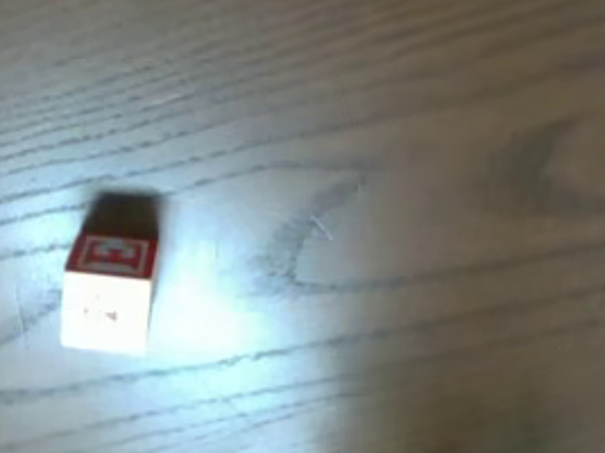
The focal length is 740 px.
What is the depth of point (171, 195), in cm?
26.9
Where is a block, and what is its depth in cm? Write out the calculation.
Pixel: (114, 259)
Edges: (101, 348), (113, 236)
Apparent size = sqrt((113 - 101)**2 + (348 - 236)**2) = 113 px
Physical size ~ 4.0 cm
Distance = focal length * physical size / apparent size = 740 * 4.0 / 113 = 26.2 cm
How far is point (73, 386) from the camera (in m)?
0.30
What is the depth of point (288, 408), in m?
0.31
